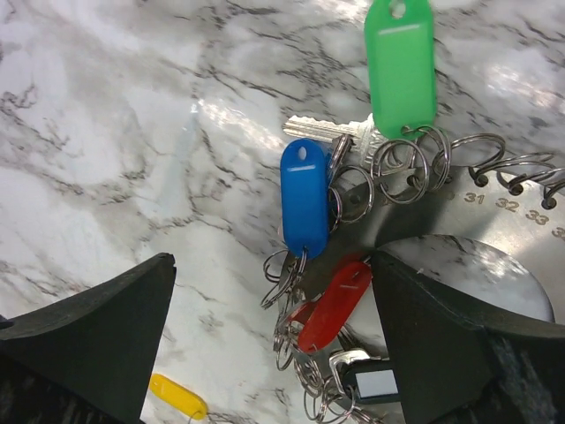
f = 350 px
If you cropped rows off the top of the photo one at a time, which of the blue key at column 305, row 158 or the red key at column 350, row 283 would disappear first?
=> The blue key.
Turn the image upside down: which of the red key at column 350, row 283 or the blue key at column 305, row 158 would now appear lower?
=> The blue key.
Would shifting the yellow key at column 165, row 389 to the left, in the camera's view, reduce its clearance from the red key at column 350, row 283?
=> No.
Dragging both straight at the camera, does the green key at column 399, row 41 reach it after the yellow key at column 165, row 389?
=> No.
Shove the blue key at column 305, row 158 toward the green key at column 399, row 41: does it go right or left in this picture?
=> Right.
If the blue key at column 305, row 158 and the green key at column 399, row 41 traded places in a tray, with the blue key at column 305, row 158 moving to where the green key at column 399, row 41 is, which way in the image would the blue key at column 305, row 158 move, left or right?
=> Right.
